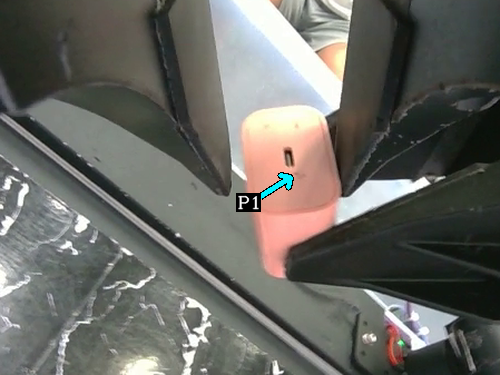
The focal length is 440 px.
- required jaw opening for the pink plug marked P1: 2.7 centimeters
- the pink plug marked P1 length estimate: 4.4 centimeters
